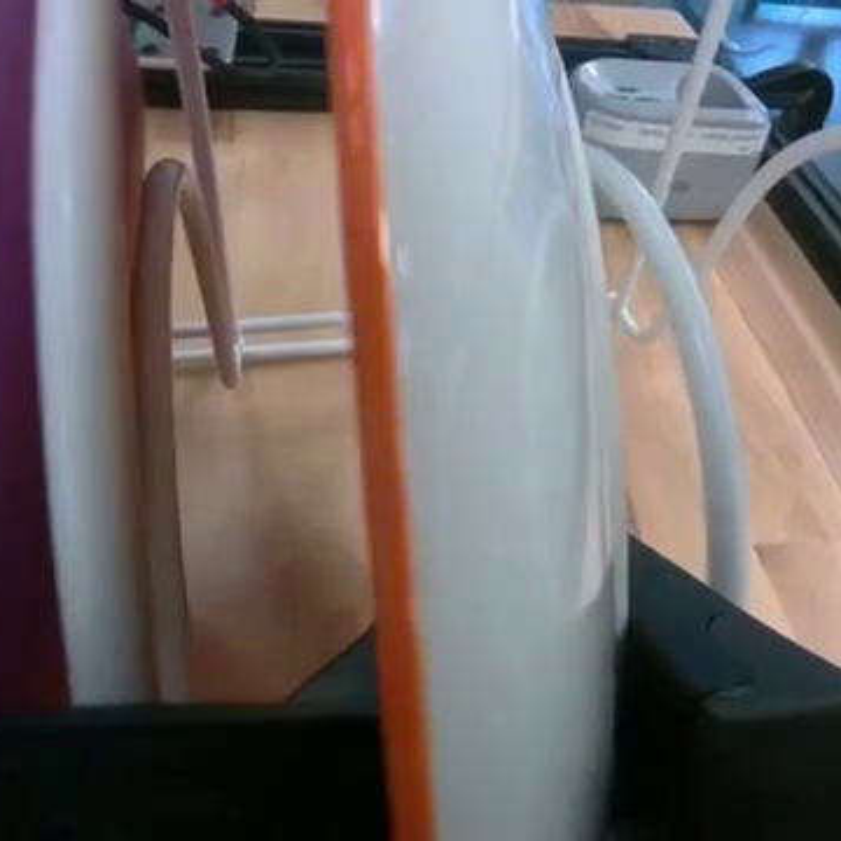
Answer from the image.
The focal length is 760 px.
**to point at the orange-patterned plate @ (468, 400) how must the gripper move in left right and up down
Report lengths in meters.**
Left 0.012 meters and up 0.038 meters

